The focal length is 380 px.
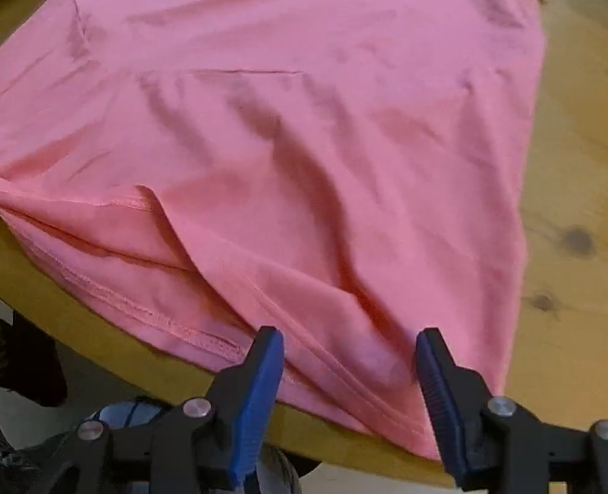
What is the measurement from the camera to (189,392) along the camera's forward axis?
140 millimetres

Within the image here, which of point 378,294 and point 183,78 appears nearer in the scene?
point 378,294

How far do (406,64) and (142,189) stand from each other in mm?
155

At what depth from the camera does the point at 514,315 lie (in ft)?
0.459

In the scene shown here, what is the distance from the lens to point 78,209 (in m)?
0.157

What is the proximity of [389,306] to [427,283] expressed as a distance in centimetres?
1.9

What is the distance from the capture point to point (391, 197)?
0.156m

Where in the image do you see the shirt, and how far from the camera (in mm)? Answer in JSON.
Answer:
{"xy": [299, 77], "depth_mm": 182}

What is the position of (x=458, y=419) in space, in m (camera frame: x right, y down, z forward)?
(0.034, 0.040, 0.073)

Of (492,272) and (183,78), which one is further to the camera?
(183,78)

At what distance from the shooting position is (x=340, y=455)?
0.426 feet

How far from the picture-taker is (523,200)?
16.4 centimetres

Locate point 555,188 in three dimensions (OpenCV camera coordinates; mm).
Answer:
(133, -31, 165)

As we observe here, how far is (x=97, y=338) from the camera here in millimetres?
148

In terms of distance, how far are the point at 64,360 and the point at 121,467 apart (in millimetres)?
705

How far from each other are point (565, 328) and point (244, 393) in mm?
146

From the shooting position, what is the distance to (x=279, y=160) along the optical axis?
16.6 centimetres
